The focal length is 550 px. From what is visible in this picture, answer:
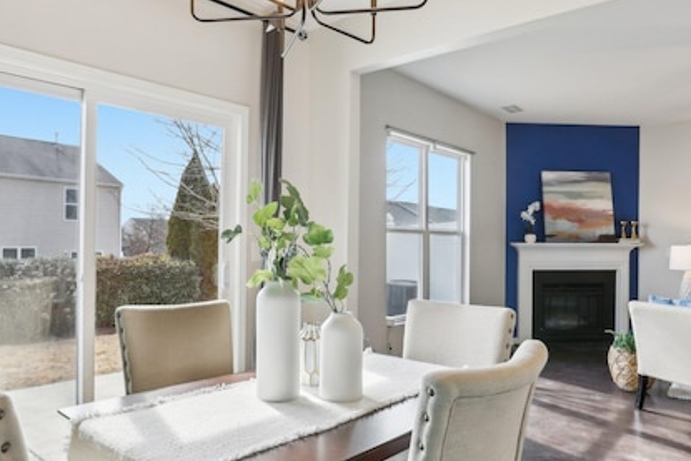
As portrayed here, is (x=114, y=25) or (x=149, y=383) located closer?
(x=149, y=383)

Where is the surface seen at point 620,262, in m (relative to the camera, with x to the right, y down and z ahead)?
(3.33, 0.39, 6.95)

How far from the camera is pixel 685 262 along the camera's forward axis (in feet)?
20.7

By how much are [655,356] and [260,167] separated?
10.00 feet

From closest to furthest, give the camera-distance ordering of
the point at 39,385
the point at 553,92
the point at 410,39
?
the point at 39,385, the point at 410,39, the point at 553,92

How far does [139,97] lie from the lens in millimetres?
3040

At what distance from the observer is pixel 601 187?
278 inches

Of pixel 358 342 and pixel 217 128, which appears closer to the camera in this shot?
pixel 358 342

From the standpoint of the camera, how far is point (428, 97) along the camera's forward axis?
17.8ft

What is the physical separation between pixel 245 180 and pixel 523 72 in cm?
285

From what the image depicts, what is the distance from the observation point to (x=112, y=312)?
2913mm

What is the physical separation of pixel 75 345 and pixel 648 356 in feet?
12.4

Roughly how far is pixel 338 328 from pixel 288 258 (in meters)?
0.27

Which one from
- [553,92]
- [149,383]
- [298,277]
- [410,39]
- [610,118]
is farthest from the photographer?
[610,118]

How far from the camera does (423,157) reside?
5449 millimetres

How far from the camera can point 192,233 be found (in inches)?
132

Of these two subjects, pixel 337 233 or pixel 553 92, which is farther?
pixel 553 92

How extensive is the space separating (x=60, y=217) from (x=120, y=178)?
40cm

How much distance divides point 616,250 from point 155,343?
6293mm

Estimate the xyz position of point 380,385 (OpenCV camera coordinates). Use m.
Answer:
(0.12, 0.54, 1.90)

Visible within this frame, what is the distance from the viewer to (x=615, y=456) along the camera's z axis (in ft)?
10.8

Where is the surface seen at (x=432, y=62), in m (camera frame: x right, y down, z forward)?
(0.71, -1.40, 4.69)

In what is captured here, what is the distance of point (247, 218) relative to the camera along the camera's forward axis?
3552mm
